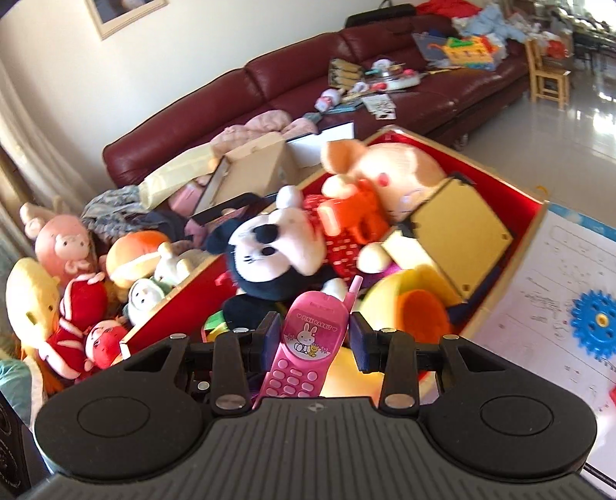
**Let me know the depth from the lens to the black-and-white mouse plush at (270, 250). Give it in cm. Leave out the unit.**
28.0

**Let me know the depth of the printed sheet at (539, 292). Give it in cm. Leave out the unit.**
36.0

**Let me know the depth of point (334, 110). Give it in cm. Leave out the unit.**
137.4

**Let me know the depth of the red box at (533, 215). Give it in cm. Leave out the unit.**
27.5

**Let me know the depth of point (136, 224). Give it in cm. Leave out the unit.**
89.8

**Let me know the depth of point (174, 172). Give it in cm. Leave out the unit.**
90.0

